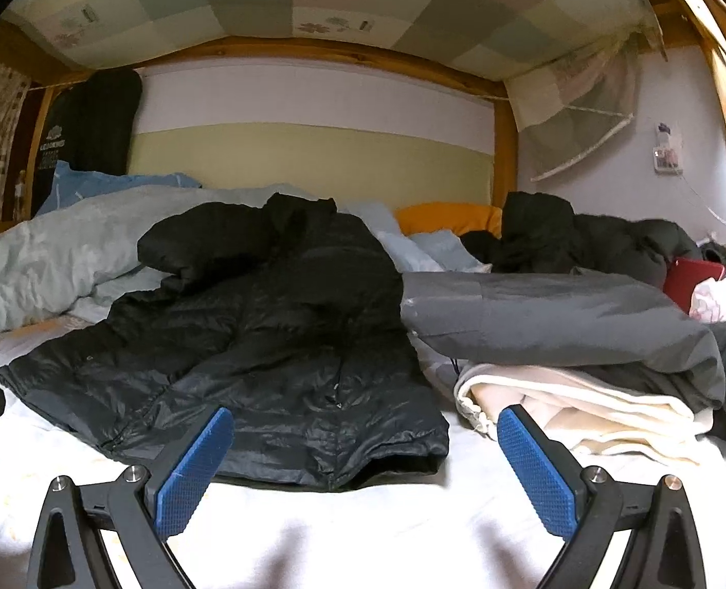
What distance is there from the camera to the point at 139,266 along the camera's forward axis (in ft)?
1.782

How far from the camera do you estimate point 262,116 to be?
0.956 meters

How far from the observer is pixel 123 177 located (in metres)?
0.815

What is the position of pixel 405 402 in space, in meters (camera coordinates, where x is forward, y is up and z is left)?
(0.228, -0.082, -0.032)

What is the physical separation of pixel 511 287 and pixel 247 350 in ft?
0.900

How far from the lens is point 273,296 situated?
44.0 cm

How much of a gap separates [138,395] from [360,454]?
0.711 feet

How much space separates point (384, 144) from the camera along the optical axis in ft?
3.555

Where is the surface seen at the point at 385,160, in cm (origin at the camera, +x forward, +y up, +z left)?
(109.5, 49.7, -8.1)

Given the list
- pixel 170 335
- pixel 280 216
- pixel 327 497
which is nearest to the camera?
pixel 327 497

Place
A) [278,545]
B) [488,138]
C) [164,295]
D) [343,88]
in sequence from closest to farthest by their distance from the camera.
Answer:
[278,545] → [164,295] → [343,88] → [488,138]

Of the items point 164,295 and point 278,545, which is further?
point 164,295

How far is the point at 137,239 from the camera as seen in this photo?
0.535 metres

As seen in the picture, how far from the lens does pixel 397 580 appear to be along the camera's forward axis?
0.355ft

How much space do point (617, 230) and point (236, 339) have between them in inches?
30.13

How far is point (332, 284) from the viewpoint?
1.535ft

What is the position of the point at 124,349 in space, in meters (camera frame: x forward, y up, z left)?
(0.332, -0.068, 0.322)

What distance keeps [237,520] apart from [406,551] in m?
0.099

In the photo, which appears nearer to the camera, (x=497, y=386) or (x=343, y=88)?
(x=497, y=386)

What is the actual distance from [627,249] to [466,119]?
931mm

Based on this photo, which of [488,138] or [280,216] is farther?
[488,138]

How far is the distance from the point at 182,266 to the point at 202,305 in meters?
0.080

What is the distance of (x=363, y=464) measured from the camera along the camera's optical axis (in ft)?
0.566
